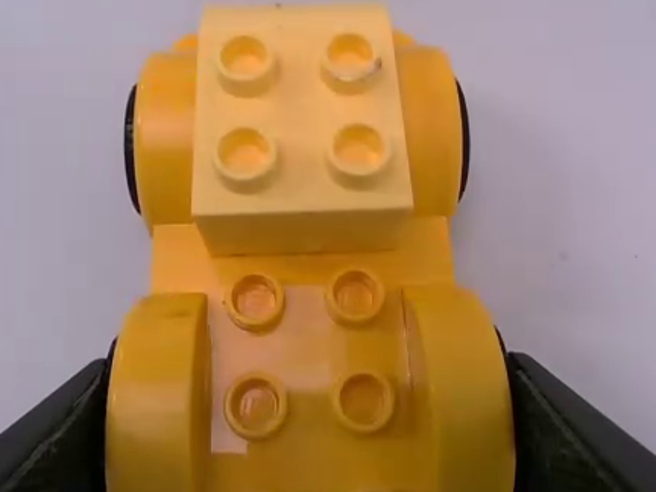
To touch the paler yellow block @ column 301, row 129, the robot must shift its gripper 0 centimeters left, 4 centimeters up and 1 centimeter forward.
